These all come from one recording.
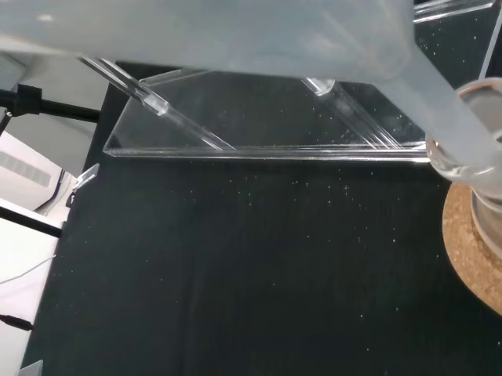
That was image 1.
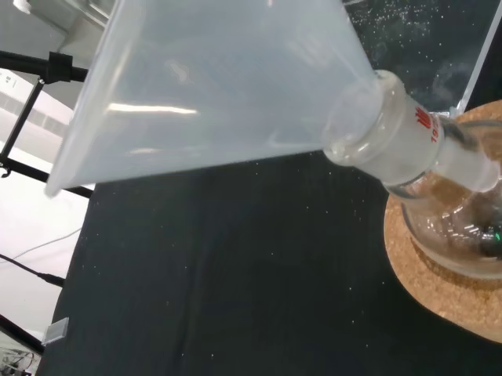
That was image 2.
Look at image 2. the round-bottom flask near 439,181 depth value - 12 centimetres
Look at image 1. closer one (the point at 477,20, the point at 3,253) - The point at 477,20
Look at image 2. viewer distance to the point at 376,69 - 26 centimetres
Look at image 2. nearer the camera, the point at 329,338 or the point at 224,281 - The point at 329,338
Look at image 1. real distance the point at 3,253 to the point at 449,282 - 234 centimetres
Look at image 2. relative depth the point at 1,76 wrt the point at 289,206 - 116 centimetres
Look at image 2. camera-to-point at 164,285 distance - 34 centimetres
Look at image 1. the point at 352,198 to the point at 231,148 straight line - 13 centimetres
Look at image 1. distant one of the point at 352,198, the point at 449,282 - The point at 352,198
